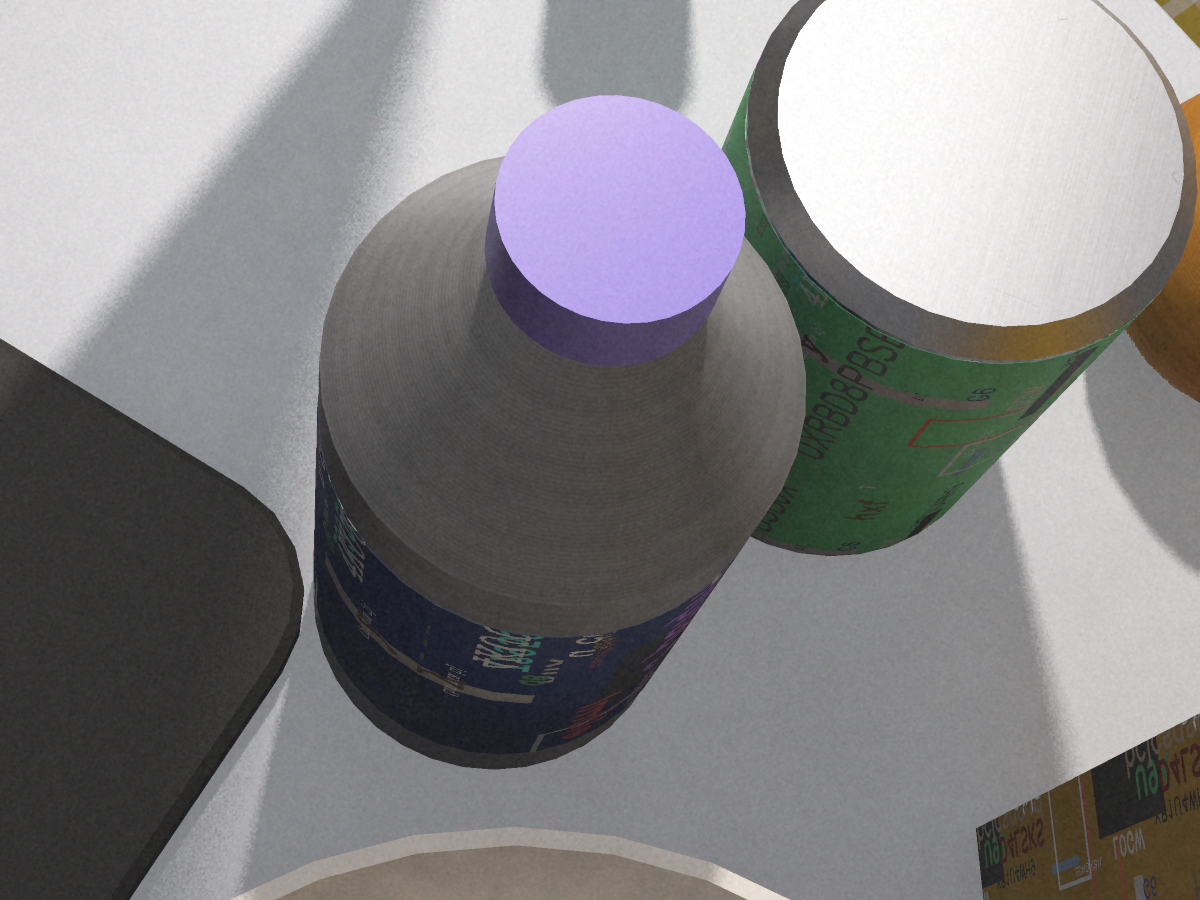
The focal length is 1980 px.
**the depth at the can at (949, 235)?
Options: 176 millimeters | 521 millimeters | 303 millimeters**
303 millimeters

**which is deeper the spot at (1122, 560) or the bottle at (545, 432)
Options: the spot at (1122, 560) | the bottle at (545, 432)**
the spot at (1122, 560)

**Need the camera-distance difference: the spot at (793, 446) minus the spot at (506, 267).
Options: 47 millimeters | 83 millimeters**
47 millimeters

**Please tell me whether the spot at (321, 414) or the spot at (406, 789) is farther from the camera.
Options: the spot at (406, 789) | the spot at (321, 414)**
the spot at (406, 789)

**How far is the bottle at (545, 432) located from the spot at (506, 267)?
Options: 28 millimeters | 39 millimeters**
28 millimeters

**Now determine: the spot at (906, 431) or the spot at (573, 228), which is farther from the camera?
Options: the spot at (906, 431) | the spot at (573, 228)**
the spot at (906, 431)

